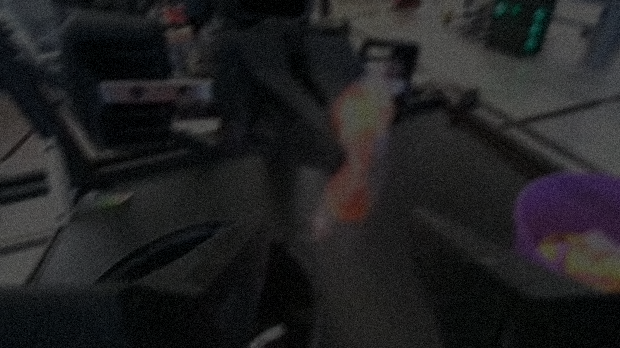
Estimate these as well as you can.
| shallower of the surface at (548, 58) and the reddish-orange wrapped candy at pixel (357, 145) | the reddish-orange wrapped candy at pixel (357, 145) |
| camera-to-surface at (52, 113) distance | 0.51 metres |
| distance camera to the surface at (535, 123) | 2.03 metres |
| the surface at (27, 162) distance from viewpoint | 2.41 metres |
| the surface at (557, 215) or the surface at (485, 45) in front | the surface at (557, 215) |
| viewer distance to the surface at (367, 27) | 4.14 metres |
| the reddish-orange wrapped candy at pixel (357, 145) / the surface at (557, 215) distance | 0.30 metres |
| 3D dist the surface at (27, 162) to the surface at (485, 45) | 4.29 metres |
